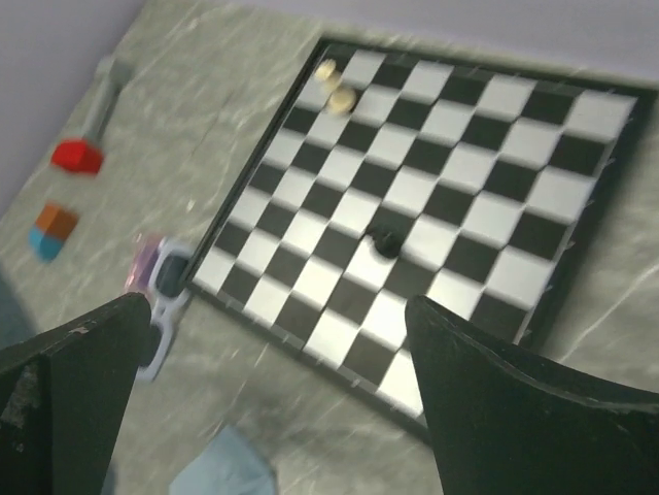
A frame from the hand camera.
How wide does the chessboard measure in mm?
316 mm
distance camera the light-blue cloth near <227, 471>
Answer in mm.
394 mm
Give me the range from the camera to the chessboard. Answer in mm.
372 mm
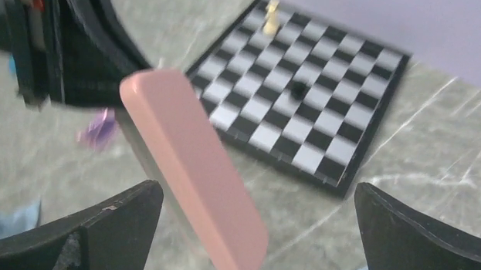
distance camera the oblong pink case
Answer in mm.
218 mm
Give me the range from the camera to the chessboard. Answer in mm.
503 mm
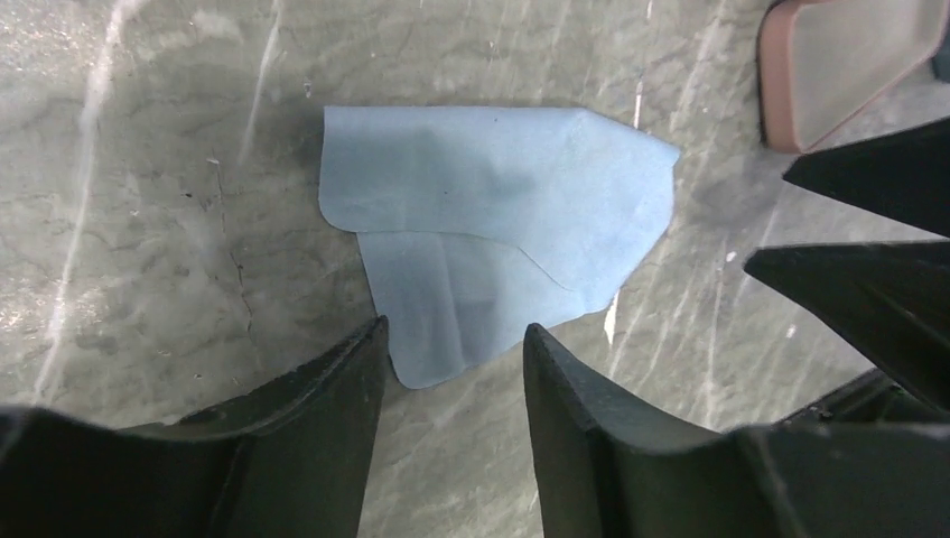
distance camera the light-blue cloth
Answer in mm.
165 mm
